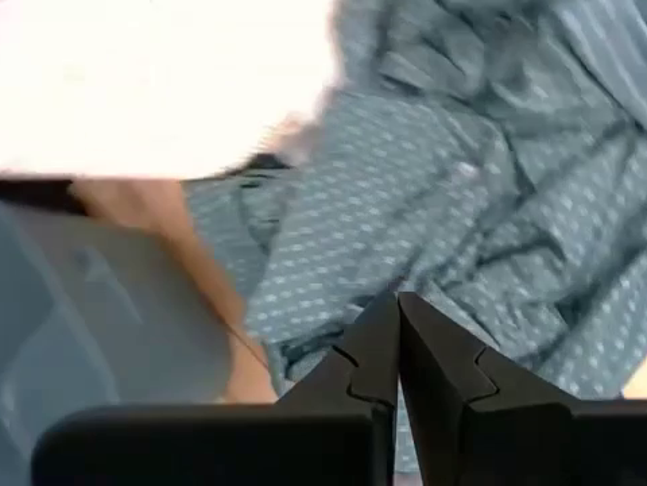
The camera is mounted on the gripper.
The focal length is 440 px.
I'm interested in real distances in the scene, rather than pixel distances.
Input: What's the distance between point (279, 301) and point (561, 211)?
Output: 14.4 centimetres.
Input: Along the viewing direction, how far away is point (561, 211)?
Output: 19.8 centimetres.
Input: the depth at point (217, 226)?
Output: 25.4 centimetres.
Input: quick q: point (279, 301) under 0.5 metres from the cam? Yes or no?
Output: Yes.
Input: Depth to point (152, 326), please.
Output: 26.2 centimetres.
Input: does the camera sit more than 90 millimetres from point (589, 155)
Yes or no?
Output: Yes.
